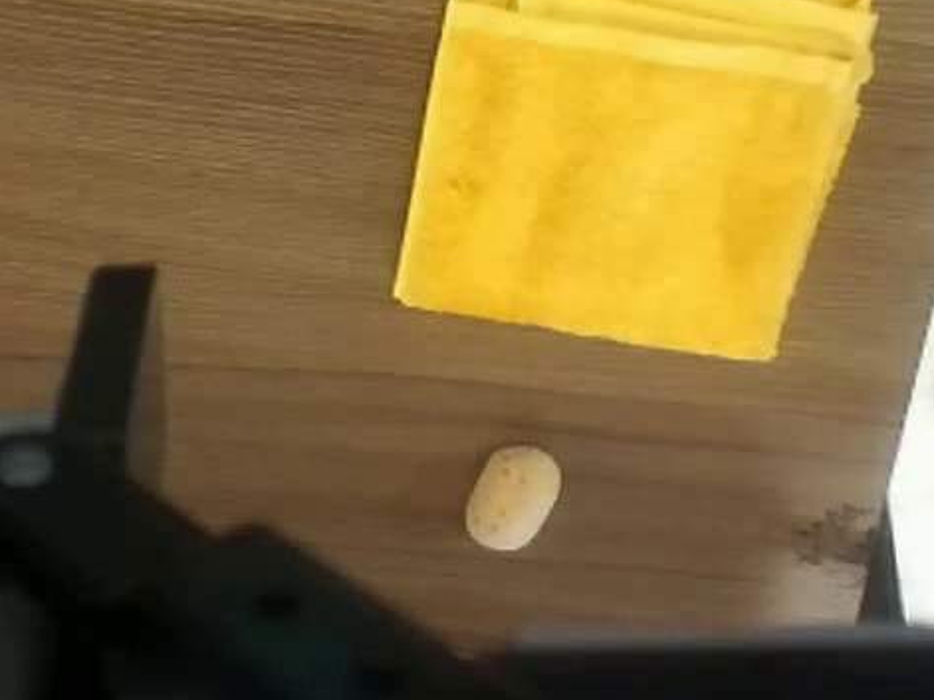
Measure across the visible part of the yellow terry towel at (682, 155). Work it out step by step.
Actual span ≈ 18.8 cm
Opposite edges: (428, 113), (833, 180)
Span in the image = sqrt((833 - 428)^2 + (180 - 113)^2) = 411 px
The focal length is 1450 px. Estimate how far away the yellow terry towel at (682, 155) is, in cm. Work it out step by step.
Distance from the camera = focal length * actual span / span in the image = 1450 * 18.8 / 411 = 66.3 cm
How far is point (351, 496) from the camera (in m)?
0.761
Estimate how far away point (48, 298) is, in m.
0.743
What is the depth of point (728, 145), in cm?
66.8
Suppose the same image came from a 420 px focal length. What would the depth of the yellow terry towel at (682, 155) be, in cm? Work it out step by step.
Distance from the camera = focal length * actual span / span in the image = 420 * 18.8 / 411 = 19.2 cm
